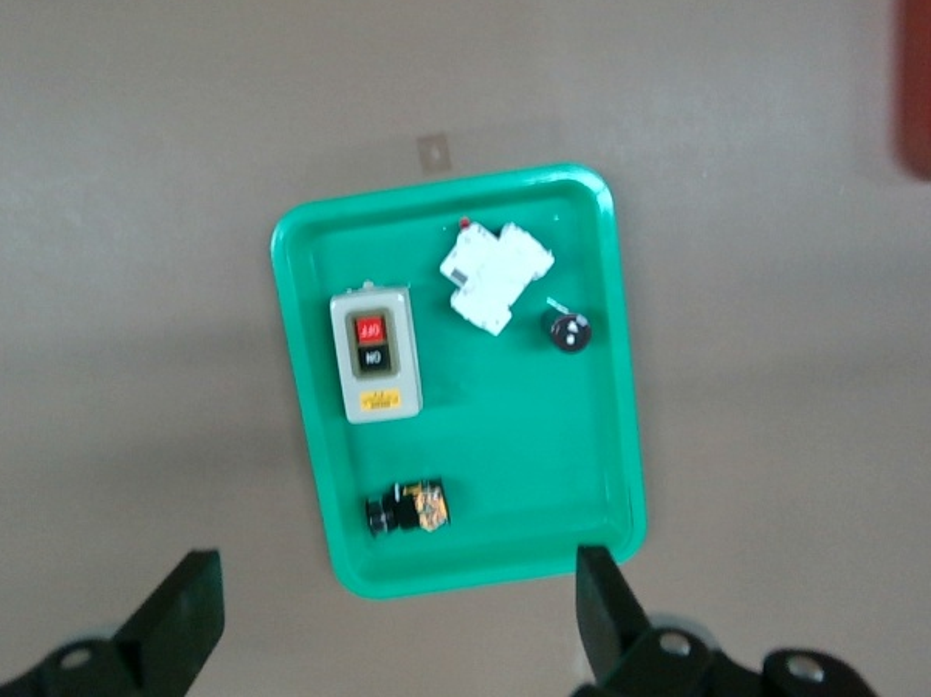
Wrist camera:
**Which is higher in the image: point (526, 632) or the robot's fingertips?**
The robot's fingertips

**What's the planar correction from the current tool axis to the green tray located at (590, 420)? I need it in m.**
Right: 0.136 meters, then down: 0.042 meters

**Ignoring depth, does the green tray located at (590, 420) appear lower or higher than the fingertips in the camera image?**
Higher

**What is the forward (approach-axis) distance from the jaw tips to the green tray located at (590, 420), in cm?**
Roughly 33.8 centimeters

